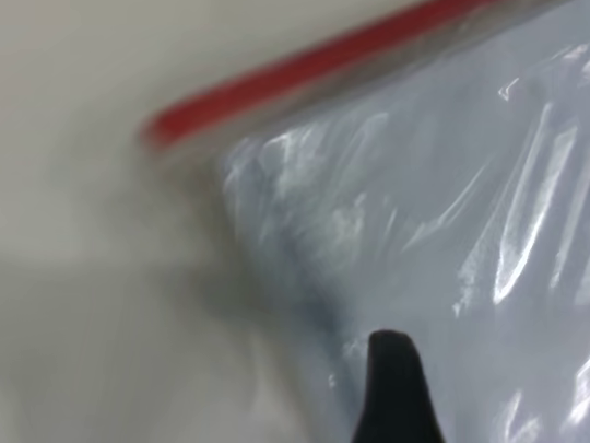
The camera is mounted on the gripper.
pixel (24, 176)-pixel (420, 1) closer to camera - Pixel (24, 176)
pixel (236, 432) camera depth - 19 cm
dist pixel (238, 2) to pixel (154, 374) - 12 cm
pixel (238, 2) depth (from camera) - 21 cm
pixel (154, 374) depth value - 19 cm
